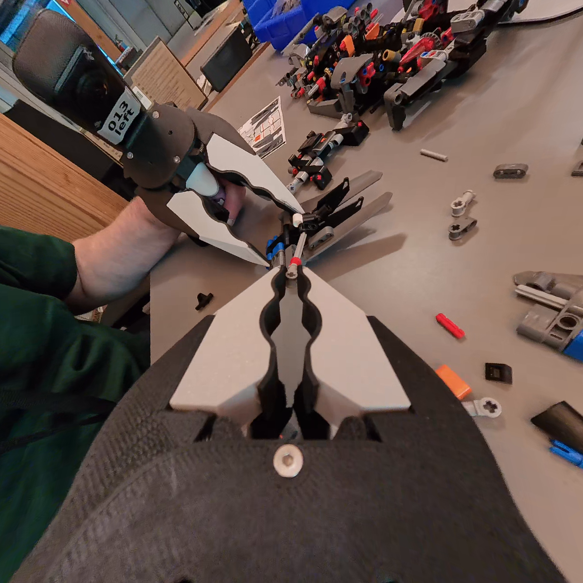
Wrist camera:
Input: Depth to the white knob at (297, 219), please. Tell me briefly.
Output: Estimated at 191 millimetres.
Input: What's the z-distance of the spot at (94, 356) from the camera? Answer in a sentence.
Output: It's about 268 millimetres away.
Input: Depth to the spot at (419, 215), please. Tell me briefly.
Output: Roughly 174 millimetres from the viewpoint.
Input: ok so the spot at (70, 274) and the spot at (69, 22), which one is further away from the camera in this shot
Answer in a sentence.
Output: The spot at (70, 274) is the more distant one.
